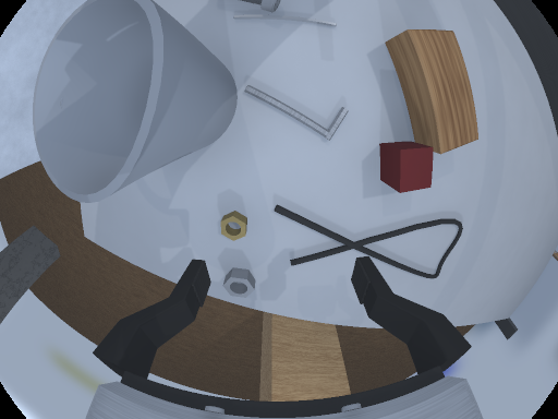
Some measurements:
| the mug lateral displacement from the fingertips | left 9.7 cm |
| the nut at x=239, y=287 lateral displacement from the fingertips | left 3.9 cm |
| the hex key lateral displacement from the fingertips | right 1.3 cm |
